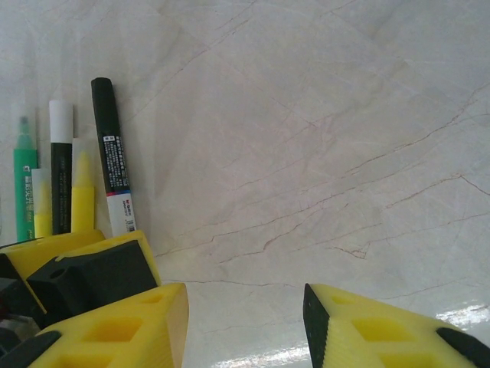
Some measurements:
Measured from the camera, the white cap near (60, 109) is 22.4 cm away.
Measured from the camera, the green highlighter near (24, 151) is 23.5 cm away.
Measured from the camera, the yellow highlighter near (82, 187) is 22.0 cm away.
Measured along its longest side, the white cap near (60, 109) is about 3.3 cm.
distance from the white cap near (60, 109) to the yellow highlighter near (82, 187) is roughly 6.2 cm
